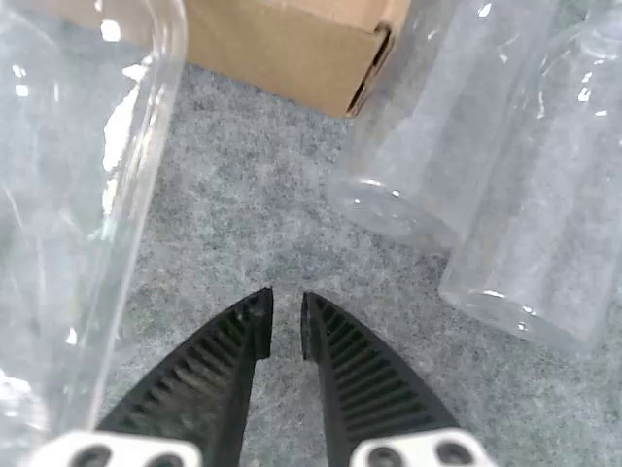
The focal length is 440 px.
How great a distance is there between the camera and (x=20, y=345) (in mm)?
134

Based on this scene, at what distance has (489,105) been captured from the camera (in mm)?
154

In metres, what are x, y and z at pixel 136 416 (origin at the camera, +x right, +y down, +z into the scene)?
(-0.035, 0.035, 0.085)

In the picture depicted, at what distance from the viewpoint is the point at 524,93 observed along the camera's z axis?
15.6cm

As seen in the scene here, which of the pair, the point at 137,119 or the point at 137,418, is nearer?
the point at 137,418

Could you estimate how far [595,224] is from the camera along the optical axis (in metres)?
0.153

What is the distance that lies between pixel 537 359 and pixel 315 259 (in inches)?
3.23

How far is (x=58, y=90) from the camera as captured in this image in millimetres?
146

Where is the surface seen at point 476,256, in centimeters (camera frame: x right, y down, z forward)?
(5.2, 0.7, 14.6)

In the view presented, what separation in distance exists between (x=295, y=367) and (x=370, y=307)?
0.031 metres

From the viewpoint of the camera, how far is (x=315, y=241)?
0.144m

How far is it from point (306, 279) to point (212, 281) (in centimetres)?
3.0

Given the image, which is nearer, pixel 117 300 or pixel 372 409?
pixel 372 409

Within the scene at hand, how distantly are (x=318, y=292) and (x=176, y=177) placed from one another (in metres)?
0.060

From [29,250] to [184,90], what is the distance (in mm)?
71

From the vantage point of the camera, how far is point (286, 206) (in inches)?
5.74

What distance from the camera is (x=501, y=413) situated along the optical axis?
5.68 inches

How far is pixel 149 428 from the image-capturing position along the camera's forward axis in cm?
8.2

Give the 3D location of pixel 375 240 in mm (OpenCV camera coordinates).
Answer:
(19, 2, 147)

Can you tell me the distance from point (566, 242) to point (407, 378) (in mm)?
90
